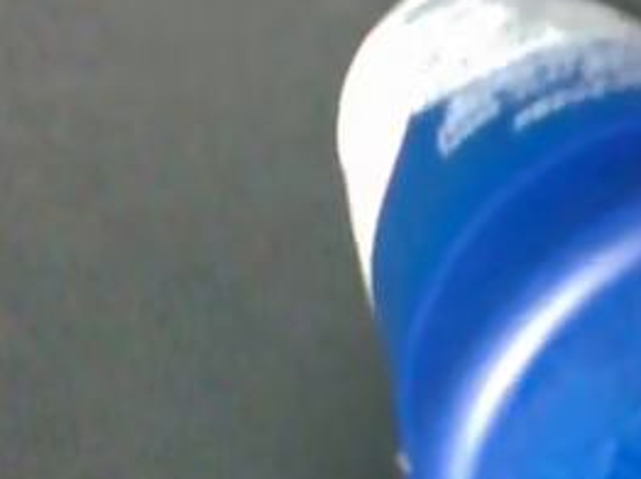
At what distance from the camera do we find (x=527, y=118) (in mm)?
127

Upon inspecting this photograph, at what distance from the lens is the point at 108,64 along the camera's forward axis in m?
0.252

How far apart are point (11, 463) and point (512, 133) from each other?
0.165 meters

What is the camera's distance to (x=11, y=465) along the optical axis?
26.6 cm

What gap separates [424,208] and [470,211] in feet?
0.051

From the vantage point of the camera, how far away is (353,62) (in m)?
0.253

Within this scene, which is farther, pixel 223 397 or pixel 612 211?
pixel 223 397

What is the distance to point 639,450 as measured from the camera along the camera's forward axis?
85 mm

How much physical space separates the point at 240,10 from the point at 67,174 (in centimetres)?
4.0

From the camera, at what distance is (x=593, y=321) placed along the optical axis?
0.084 m

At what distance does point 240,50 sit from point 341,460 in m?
0.075

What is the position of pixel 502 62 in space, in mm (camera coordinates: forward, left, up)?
(152, -18, 18)

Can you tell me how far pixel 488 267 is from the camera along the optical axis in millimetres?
100

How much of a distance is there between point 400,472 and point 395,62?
9.3 cm

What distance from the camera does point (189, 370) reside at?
263 millimetres

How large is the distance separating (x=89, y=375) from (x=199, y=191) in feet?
0.125

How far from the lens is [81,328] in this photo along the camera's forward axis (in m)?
0.261

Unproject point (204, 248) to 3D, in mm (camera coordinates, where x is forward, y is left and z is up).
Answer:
(259, 20, -2)

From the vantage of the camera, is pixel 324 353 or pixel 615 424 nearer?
pixel 615 424

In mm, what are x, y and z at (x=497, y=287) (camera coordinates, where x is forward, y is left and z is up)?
(92, -11, -3)

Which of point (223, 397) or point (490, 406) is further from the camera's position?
point (223, 397)
